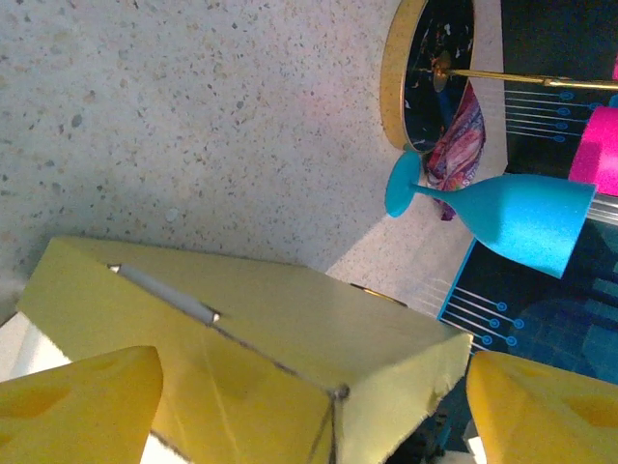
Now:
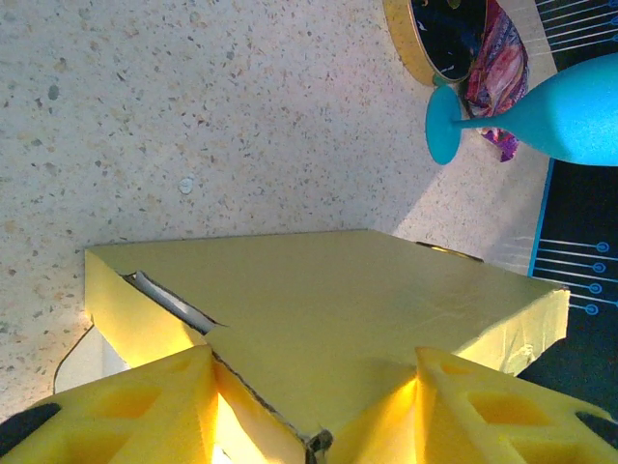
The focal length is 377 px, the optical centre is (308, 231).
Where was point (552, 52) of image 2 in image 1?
[507, 132]
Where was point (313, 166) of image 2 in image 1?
[284, 208]
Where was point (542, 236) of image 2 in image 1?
[457, 285]
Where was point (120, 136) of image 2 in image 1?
[125, 166]
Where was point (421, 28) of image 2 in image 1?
[406, 106]
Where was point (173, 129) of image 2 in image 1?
[173, 164]
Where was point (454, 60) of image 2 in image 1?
[426, 135]
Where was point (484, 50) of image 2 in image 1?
[452, 129]
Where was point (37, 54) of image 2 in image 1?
[71, 85]
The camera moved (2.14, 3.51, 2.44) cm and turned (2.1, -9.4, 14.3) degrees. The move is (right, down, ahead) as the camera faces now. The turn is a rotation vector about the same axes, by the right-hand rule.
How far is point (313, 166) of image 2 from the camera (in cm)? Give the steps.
In image 1: (284, 208)
Lens distortion: small
With the camera's turn undone = (284, 208) rotated by (-2.1, 9.4, -14.3) degrees = (342, 221)
Shift in y = 221 − 166 = 55 px
Pixels from centre = 221 − 231 = -10 px
Depth = (focal length × move down − pixels from centre × move ahead) ÷ shift = (377 × 3.51 − (-10) × 2.44) ÷ 55 = (1323.27 − (-24.4)) ÷ 55 = 1347.67 ÷ 55 = 24.5 cm
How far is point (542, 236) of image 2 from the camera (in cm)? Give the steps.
In image 1: (457, 285)
Lens distortion: small
With the camera's turn undone = (457, 285) rotated by (-2.1, 9.4, -14.3) degrees = (546, 254)
Shift in y = 254 − 236 = 18 px
Pixels from centre = 254 − 231 = 23 px
Depth = (focal length × move down − pixels from centre × move ahead) ÷ shift = (377 × 3.51 − 23 × 2.44) ÷ 18 = (1323.27 − 56.12) ÷ 18 = 1267.15 ÷ 18 = 70.4 cm
